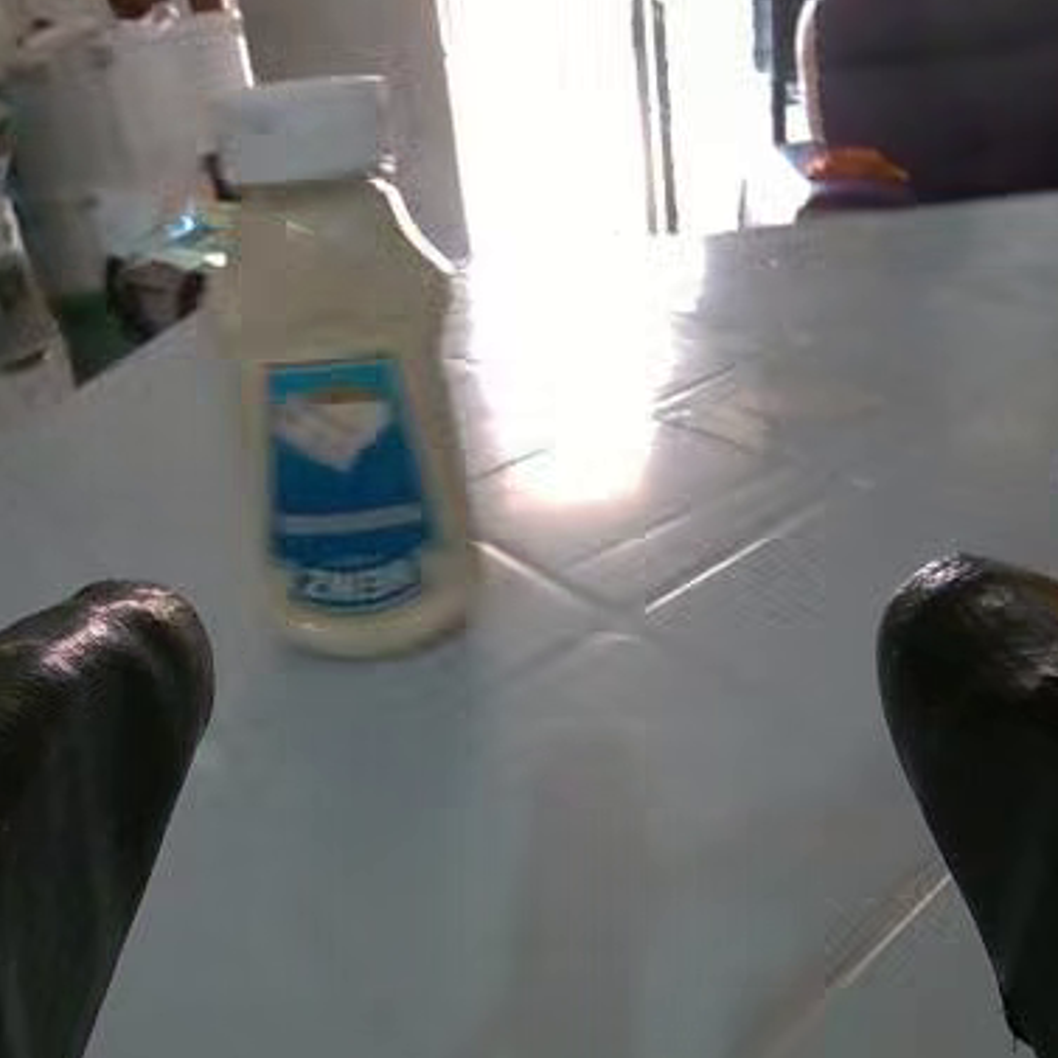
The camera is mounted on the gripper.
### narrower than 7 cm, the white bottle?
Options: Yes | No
Yes

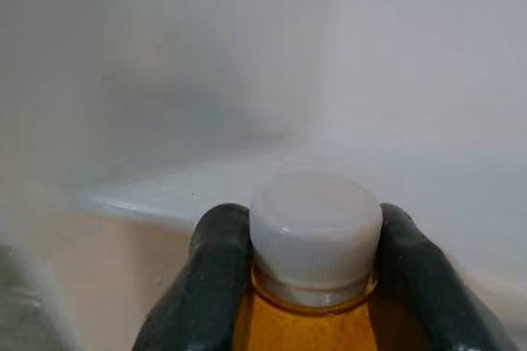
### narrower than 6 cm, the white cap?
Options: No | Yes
Yes

